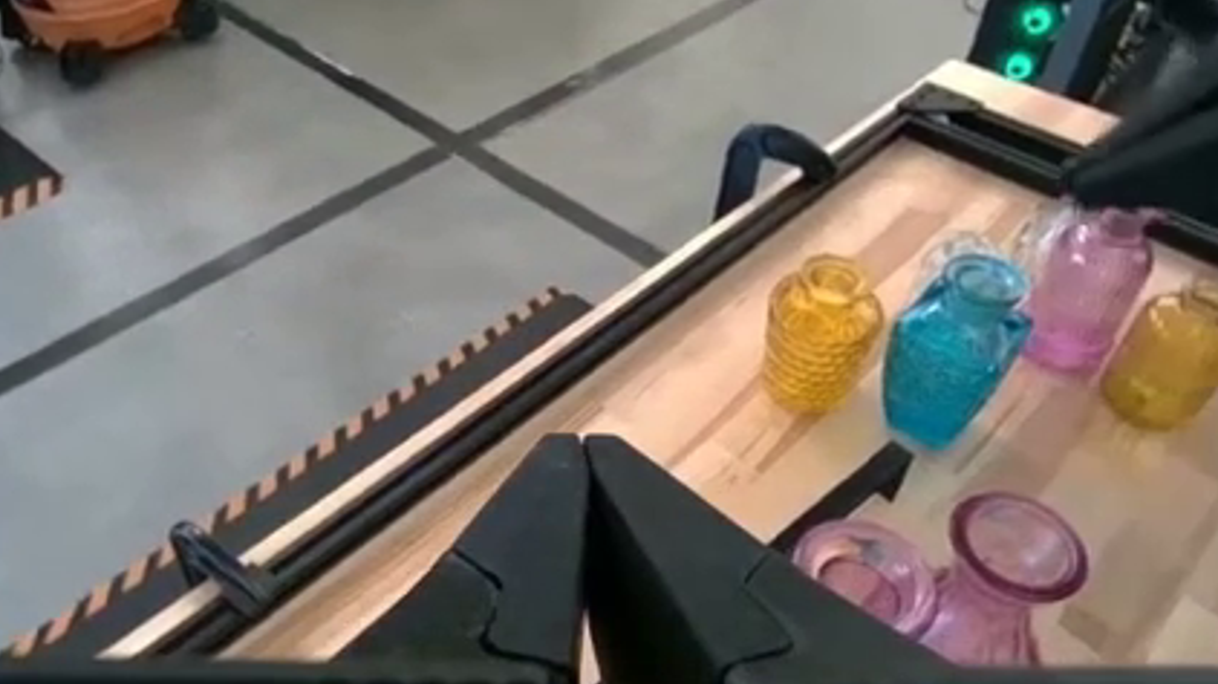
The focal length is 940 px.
Question: Would you say the small teal vase near (x=956, y=333) is narrower than 3 centimetres? True or false?
Answer: false

Question: The amber vase near (x=824, y=304) narrower than 4 centimetres? True or false?
Answer: false

Question: Left or right: which way does the amber vase near (x=824, y=304) travel to reach the pink vase near (x=1098, y=252) in this shot?
Answer: right

Question: State which way the small teal vase near (x=956, y=333) must move sideways for it to be horizontally centred in the photo.
Answer: left

